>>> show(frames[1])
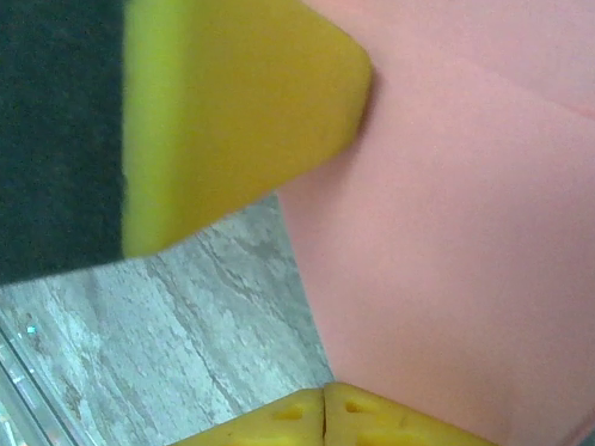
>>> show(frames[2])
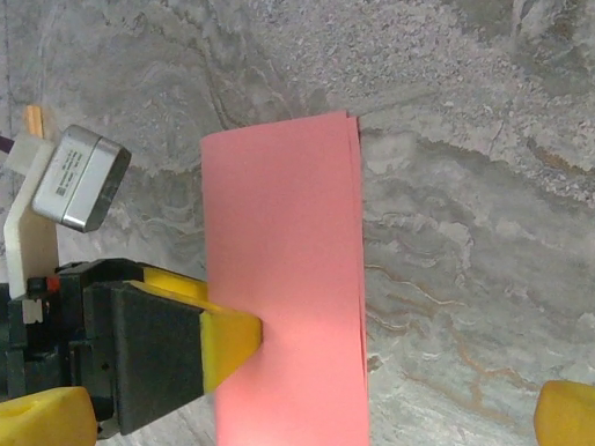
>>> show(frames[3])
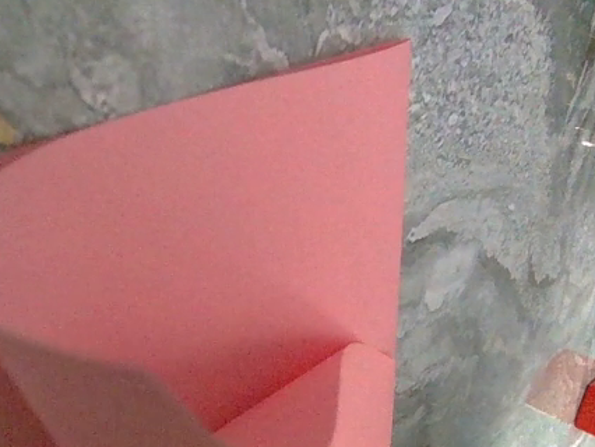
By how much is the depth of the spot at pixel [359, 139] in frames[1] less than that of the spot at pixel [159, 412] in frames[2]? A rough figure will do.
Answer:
10 centimeters
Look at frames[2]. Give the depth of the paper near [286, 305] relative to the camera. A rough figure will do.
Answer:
21 centimeters
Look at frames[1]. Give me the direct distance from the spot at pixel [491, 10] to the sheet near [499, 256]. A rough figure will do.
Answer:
3 centimeters
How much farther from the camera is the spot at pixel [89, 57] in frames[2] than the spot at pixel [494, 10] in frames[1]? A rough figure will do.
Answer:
37 centimeters
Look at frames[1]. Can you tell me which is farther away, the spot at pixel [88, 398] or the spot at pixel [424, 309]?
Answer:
the spot at pixel [88, 398]
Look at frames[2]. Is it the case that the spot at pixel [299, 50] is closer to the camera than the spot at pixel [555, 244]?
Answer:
no
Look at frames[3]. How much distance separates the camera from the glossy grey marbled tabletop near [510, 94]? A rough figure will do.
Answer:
13 centimeters
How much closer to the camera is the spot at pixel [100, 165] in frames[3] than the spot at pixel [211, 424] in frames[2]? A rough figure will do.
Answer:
23 centimeters
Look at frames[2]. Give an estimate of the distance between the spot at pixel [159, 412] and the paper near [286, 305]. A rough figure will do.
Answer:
7 centimeters
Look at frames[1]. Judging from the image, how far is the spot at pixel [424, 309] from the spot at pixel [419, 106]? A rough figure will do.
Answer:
3 centimeters
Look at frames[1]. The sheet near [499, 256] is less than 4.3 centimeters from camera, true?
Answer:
no
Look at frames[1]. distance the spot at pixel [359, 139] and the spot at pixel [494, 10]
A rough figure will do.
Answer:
3 centimeters
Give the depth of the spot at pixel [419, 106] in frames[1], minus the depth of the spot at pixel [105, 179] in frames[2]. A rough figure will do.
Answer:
-13 centimeters
